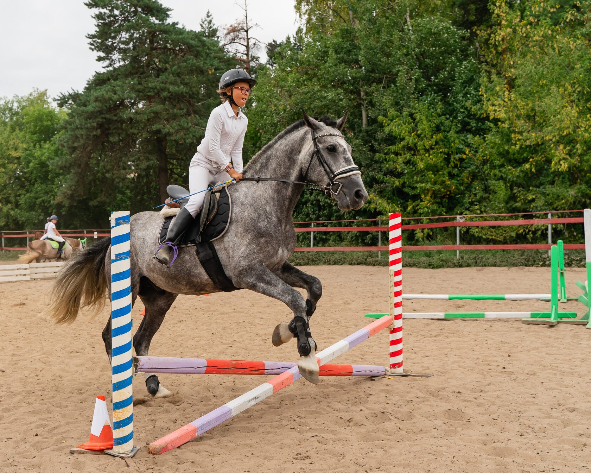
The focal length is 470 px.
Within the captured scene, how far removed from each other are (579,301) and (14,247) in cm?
3049

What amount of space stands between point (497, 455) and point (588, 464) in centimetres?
50

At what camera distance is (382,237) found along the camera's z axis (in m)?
17.9

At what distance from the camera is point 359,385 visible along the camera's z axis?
462 centimetres

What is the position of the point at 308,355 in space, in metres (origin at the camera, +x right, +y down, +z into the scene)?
(0.09, 0.87, 3.38)

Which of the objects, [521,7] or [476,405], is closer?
[476,405]

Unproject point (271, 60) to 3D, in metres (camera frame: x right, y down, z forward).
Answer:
(-1.77, -12.93, 34.25)

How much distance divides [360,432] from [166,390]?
6.79 feet

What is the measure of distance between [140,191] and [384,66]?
51.1ft

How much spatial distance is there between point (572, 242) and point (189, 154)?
58.3 ft

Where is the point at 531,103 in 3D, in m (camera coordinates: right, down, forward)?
(7.11, -4.01, 14.00)

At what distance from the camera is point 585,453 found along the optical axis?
292cm

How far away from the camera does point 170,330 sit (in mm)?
7613

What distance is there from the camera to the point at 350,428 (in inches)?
137

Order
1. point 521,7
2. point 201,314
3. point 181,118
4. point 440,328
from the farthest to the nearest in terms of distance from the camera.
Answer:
point 181,118, point 521,7, point 201,314, point 440,328

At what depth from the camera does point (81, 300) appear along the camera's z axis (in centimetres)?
504

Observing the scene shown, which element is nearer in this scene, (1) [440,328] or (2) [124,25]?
(1) [440,328]

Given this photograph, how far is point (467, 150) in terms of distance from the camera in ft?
55.4

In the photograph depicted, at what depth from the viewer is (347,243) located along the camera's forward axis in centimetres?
1850

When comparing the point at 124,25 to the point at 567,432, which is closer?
the point at 567,432

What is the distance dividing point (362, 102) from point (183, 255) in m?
16.4

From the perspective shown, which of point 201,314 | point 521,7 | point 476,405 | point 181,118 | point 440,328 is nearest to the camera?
point 476,405

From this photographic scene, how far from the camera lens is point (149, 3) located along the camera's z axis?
22.6 m
